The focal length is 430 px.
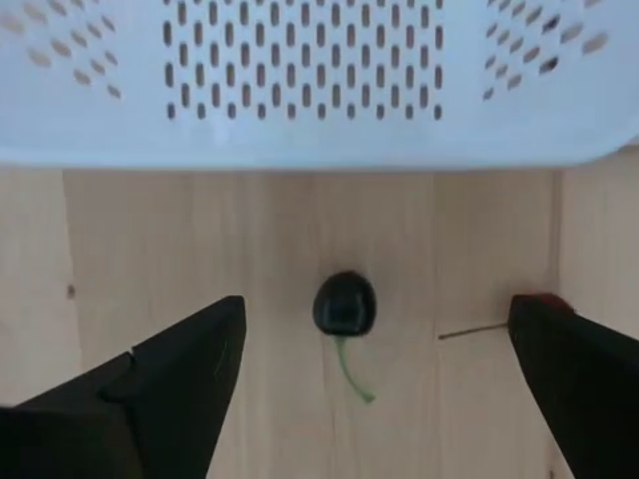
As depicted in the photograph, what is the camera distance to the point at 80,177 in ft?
0.525

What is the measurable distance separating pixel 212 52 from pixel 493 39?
0.320 feet

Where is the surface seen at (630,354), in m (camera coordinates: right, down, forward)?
(0.054, 0.020, 0.071)

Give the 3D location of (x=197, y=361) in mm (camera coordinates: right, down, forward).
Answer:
(-22, 23, 81)

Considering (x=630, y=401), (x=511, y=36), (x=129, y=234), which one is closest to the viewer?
(x=630, y=401)

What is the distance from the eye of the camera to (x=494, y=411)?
172 millimetres

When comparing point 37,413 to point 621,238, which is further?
point 621,238

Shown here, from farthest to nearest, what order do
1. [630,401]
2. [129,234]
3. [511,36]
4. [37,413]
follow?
[129,234]
[511,36]
[630,401]
[37,413]

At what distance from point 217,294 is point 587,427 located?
0.412 ft

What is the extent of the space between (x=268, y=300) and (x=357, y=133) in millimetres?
70

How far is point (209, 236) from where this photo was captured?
16.3 cm

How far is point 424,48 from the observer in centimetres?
15.4

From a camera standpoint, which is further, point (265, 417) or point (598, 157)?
point (265, 417)

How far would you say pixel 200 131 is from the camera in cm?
15.4

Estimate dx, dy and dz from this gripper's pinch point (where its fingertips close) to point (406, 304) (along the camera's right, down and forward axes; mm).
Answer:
(18, 5, 58)

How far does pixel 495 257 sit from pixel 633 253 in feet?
0.188

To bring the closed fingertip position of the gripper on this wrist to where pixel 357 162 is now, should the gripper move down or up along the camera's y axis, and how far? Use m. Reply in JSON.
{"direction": "up", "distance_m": 0.034}

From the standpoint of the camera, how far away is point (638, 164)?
162 millimetres

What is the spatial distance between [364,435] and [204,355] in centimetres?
11.2

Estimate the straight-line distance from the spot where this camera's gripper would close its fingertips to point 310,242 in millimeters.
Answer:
61

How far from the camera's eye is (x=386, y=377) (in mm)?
169

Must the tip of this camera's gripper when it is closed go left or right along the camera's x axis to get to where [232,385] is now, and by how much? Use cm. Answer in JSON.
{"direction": "left", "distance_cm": 3.6}

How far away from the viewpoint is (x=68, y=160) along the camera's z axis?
7.7cm

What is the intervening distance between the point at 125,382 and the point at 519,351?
8.6 centimetres

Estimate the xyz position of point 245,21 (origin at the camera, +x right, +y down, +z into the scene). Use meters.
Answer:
(-0.026, -0.076, 0.152)

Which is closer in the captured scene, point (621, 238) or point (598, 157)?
point (598, 157)

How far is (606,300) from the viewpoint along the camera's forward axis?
167 mm
